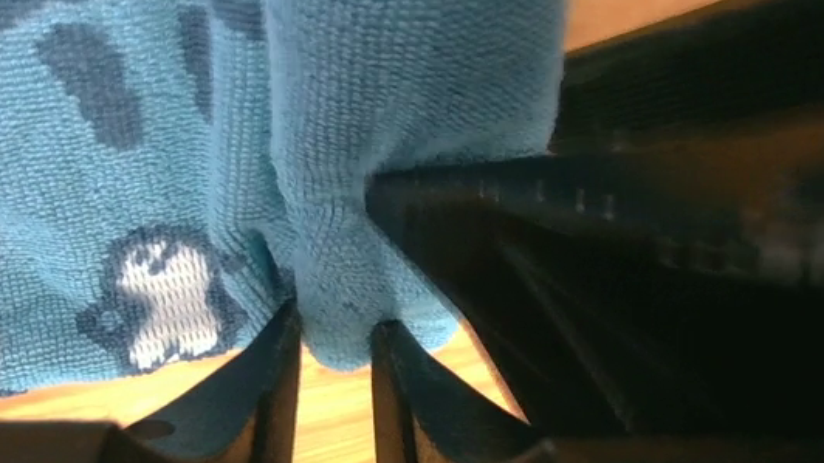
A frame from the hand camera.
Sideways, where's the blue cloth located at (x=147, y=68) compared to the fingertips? Left: 1.2 in
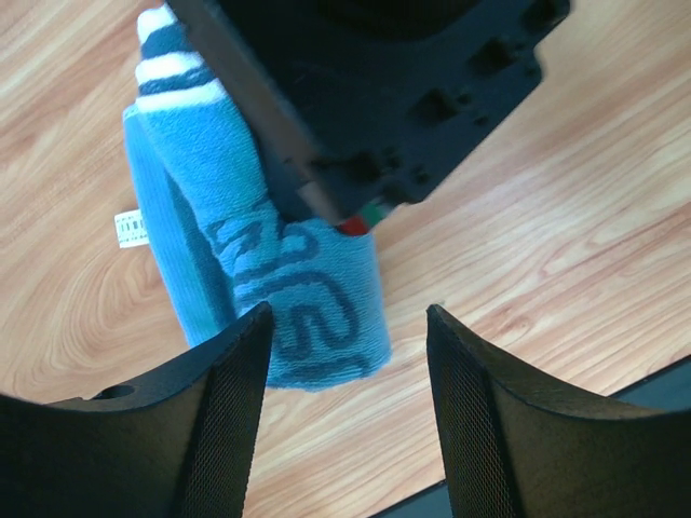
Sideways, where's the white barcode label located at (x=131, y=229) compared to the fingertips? Left: 3.9 in
